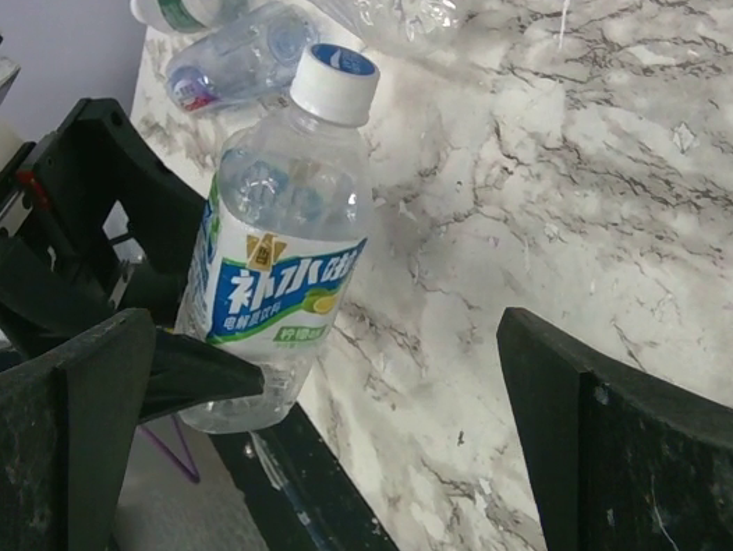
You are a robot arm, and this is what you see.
<question>Leaving out the nearer of the labelled bottle located at [236, 67] and the white cap located at [335, 84] to the camera, is the labelled bottle located at [236, 67] the one left?
A) yes
B) no</question>
<answer>A</answer>
<question>Does the labelled bottle located at [236, 67] fall short of being as far from the camera as the white cap located at [335, 84]?
A) no
B) yes</question>
<answer>A</answer>
<question>Suppose a robot drags the labelled bottle located at [236, 67] a little to the left. Relative to the image, is that toward the centre or away from the centre?
A) toward the centre
B) away from the centre</question>
<answer>B</answer>
